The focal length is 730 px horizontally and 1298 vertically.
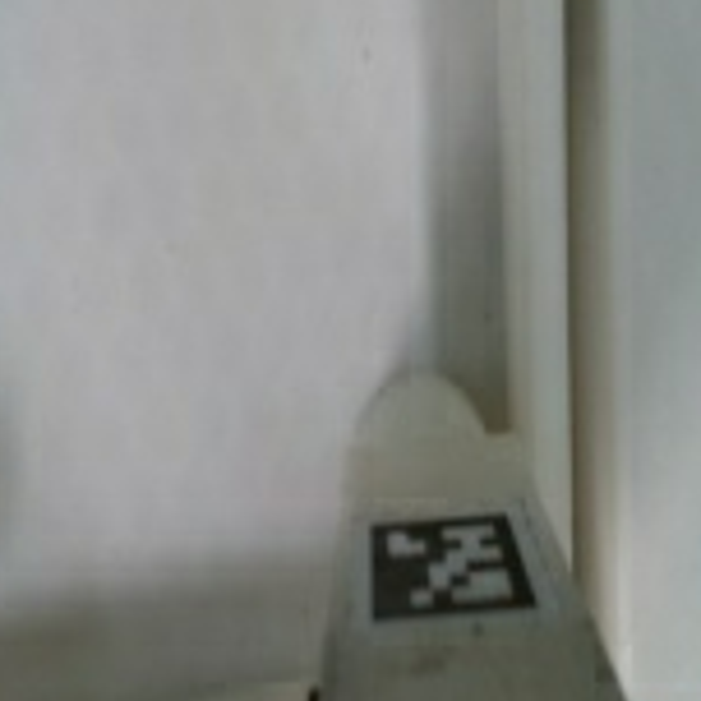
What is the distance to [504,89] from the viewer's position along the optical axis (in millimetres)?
143

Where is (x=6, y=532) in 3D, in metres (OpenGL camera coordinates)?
(-0.071, -0.021, -0.158)

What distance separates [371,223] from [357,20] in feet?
0.07

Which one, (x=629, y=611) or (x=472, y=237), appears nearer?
(x=629, y=611)

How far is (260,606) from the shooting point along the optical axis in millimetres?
159

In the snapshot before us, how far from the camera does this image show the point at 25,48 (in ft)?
0.48

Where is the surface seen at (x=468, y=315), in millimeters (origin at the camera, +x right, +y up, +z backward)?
(25, 4, -151)

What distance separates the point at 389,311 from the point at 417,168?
0.058ft

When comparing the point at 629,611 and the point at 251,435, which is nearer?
the point at 629,611

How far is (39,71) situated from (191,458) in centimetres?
5.1

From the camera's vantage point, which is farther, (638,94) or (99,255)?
(99,255)

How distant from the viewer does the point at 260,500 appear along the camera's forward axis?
15.7cm

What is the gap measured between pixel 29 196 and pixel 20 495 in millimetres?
35

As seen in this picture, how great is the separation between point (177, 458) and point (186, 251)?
2.5 centimetres

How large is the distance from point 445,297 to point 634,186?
4.3 cm

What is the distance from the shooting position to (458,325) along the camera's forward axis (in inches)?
5.97

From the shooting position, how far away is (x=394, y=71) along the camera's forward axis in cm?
14.7

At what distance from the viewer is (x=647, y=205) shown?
121 mm

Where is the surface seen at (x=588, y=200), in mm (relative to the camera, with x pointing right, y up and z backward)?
(41, 15, -124)

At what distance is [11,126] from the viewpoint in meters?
0.15

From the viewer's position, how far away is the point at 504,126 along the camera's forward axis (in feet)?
0.48
